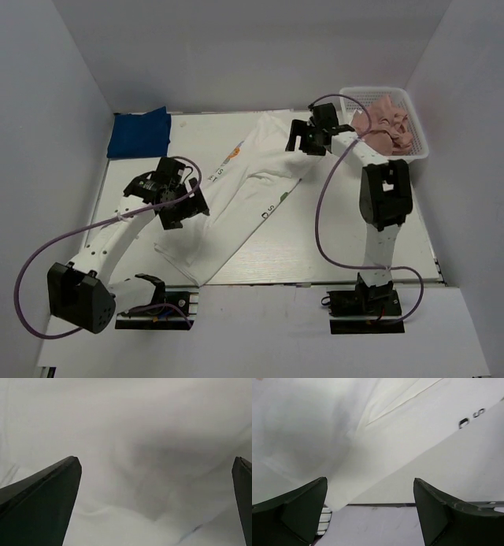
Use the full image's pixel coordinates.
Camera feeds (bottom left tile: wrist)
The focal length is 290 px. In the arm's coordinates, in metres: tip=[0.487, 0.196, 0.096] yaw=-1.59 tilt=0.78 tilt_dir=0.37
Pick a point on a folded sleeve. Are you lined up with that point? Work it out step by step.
Folded sleeve: at (175, 420)
Spot straight below the gripper: (194, 437)
Error right in the image ≈ -0.015 m
Error up in the image ≈ 0.013 m
Image right, in the arm's axes = (cos(yaw), sin(yaw)) = (cos(-1.59), sin(-1.59)) = (-0.019, -1.000)
Image up, in the arm's axes = (-sin(yaw), cos(yaw)) = (1.000, -0.019)
Move = error right * image right + error up * image up = -0.015 * (-0.019, -1.000) + 0.013 * (1.000, -0.019) = (0.013, 0.015) m
Goal = tip + move = (0.487, 0.196) + (0.013, 0.015) = (0.500, 0.211) m
Distance to move = sqrt(0.013^2 + 0.015^2) = 0.01985 m
Lined up (within 0.02 m)? 0.01985 < 0.02, so yes
